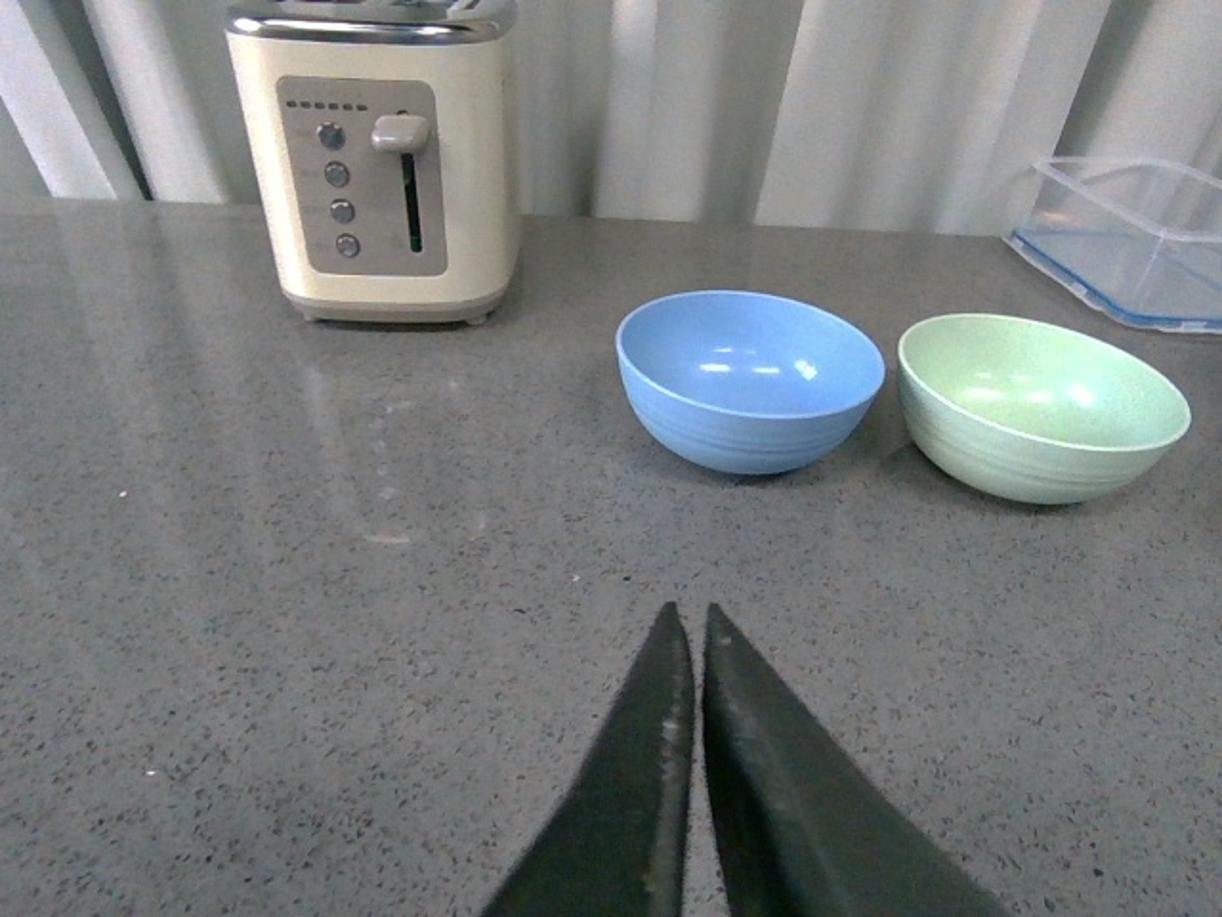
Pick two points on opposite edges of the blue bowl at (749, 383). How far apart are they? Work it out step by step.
True size: about 12.4 cm
Edge pixels: (623, 382), (881, 382)
Apparent size = 881 - 623 = 258 px
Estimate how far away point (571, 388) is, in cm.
45.2
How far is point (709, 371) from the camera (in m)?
0.432
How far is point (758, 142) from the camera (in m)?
0.694
